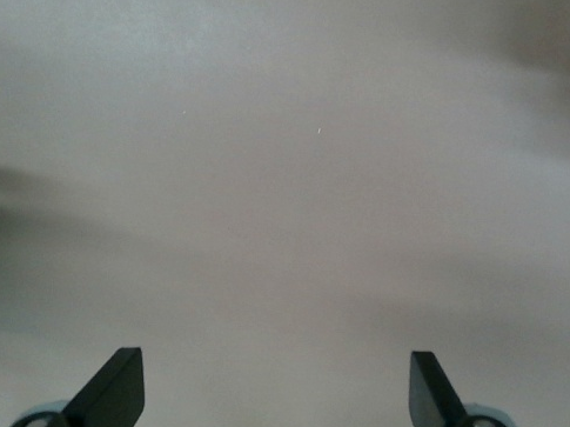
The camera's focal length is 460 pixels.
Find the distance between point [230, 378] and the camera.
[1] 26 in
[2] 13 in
[1] 26 in
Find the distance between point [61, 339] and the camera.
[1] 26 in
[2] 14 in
[1] 26 in
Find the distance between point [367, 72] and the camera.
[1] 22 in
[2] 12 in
[1] 22 in
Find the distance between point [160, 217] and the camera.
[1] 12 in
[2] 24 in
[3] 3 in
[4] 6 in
[2] 24 in
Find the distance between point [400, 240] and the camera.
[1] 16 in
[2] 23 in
[2] 23 in
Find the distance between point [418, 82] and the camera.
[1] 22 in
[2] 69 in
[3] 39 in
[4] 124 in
[1] 22 in
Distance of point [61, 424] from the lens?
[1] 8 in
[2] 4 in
[2] 4 in
